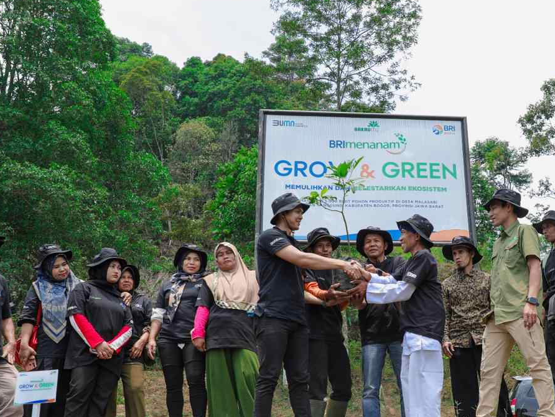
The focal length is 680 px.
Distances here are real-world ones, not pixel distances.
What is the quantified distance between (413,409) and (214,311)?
6.31 ft

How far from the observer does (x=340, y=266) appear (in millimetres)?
4643

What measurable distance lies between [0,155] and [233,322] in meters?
10.6

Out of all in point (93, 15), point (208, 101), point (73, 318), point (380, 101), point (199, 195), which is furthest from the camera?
point (208, 101)

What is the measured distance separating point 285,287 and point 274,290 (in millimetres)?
76

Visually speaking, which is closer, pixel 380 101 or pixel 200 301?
pixel 200 301

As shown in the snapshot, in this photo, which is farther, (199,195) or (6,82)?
(199,195)

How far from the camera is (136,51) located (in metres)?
53.4

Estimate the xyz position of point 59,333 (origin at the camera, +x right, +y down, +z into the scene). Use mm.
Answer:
(-1836, 1057, 5839)

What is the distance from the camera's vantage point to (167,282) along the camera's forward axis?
6569 millimetres

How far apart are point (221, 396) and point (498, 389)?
2278mm

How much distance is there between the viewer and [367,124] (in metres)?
10.7

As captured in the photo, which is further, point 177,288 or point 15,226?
point 15,226

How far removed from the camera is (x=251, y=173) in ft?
56.9

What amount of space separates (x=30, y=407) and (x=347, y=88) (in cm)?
1608

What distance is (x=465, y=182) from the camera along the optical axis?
10482mm

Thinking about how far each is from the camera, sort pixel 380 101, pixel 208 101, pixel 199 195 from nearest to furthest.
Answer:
pixel 380 101, pixel 199 195, pixel 208 101

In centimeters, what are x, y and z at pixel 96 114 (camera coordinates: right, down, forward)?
(-457, -240, 1760)

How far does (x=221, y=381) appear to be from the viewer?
228 inches

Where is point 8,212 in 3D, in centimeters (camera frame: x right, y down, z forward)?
(-582, 10, 1511)

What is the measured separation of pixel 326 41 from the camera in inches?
789

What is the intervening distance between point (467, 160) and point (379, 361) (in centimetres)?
578

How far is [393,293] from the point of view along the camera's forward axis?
4.96 metres
